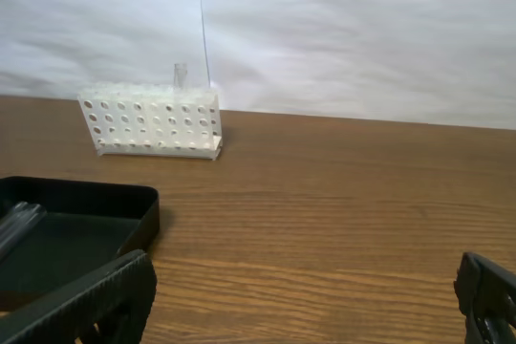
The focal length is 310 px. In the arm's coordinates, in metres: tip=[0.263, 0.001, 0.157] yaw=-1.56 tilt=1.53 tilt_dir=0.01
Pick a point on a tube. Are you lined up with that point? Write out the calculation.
Tube: pixel (16, 227)
Where the gripper would land if it went straight down: below the image
Offset right in the image ≈ -0.298 m
Offset up in the image ≈ 0.175 m
Image right, in the arm's axes = (cos(yaw), sin(yaw)) = (cos(-1.56), sin(-1.56)) = (0.011, -1.000)
Image up, in the arm's axes = (-sin(yaw), cos(yaw)) = (1.000, 0.011)
Move = offset right × image right + offset up × image up = -0.298 × (0.011, -1.000) + 0.175 × (1.000, 0.011) = (0.172, 0.300) m
Goal = tip + move = (0.263, 0.001) + (0.172, 0.300) = (0.435, 0.301) m
Distance to move = √(0.172² + 0.300²) = 0.346 m
Lined up (within 0.02 m)? 0.346 ≥ 0.02, so no
